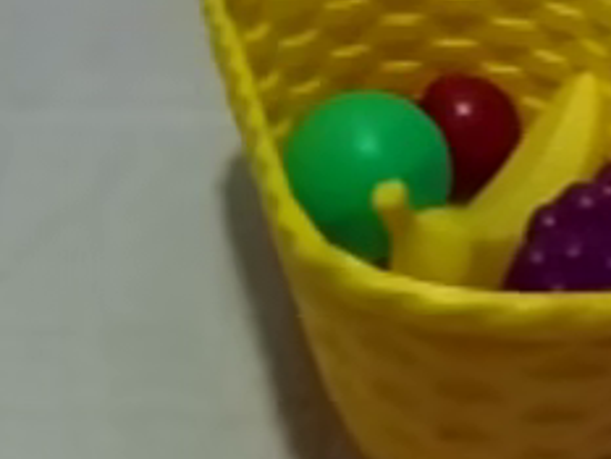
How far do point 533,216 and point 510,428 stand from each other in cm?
10.9

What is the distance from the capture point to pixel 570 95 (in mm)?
405

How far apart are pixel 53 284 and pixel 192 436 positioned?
0.10 m

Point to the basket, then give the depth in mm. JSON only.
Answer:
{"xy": [541, 376], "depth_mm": 252}

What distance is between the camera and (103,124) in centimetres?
47.3

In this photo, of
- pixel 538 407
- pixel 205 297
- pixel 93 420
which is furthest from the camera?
pixel 205 297

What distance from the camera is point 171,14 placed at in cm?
55.3

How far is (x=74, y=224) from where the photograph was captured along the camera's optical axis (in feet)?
1.37

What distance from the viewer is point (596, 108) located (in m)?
0.40

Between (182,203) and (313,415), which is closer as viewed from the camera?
(313,415)

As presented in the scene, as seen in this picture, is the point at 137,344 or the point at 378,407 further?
the point at 137,344

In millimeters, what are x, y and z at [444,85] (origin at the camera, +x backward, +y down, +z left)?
(-405, -58, -56)

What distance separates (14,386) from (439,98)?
196 mm

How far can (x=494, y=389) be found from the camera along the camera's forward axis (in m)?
0.26

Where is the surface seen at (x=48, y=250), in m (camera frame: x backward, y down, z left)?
(-0.406, 0.008, 0.104)

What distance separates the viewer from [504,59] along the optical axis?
43.3cm

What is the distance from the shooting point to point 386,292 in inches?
9.48

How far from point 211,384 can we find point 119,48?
23.6cm
